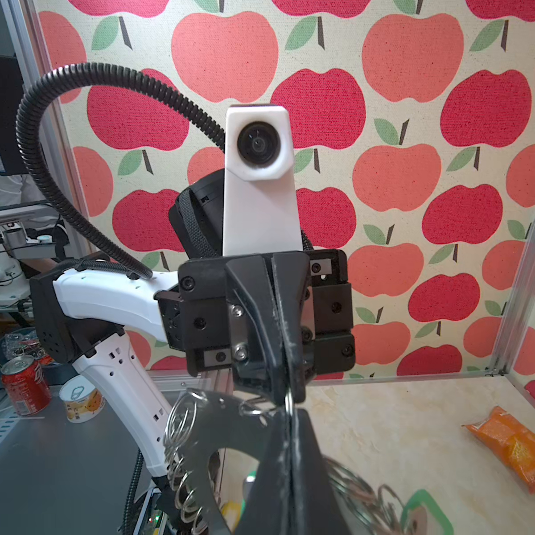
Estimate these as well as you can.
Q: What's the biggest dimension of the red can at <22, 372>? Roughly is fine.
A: 5 in
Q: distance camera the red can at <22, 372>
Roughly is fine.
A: 25 in
